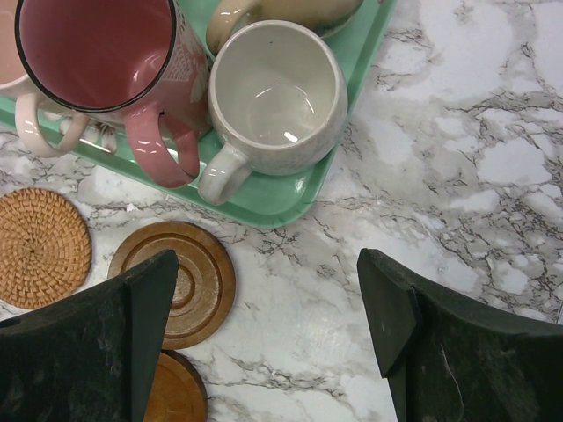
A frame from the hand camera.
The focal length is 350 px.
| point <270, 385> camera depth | 299 mm. |
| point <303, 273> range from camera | 296 mm. |
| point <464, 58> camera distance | 286 mm. |
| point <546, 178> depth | 283 mm. |
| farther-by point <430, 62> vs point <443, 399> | 212 mm. |
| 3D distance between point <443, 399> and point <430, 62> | 283 mm. |
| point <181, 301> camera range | 295 mm. |
